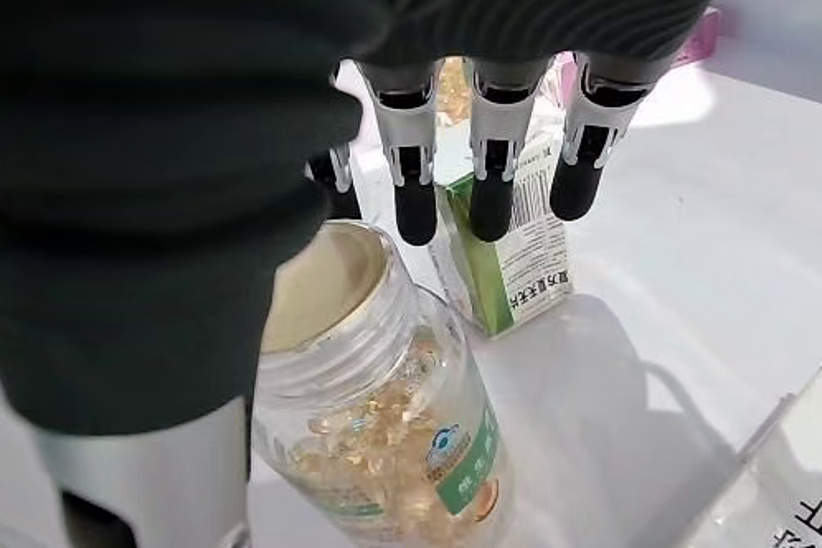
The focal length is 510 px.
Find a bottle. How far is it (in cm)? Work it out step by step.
Position in the image: (370, 415)
Opposite edges: (302, 492), (463, 331)
Apparent size = sqrt((463 - 302)**2 + (492 - 331)**2) = 228 px
Physical size ~ 5.1 cm
Distance = focal length * physical size / apparent size = 510 * 5.1 / 228 = 11.4 cm
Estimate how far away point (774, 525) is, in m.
0.104
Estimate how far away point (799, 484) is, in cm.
10.8
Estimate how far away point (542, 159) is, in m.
0.164
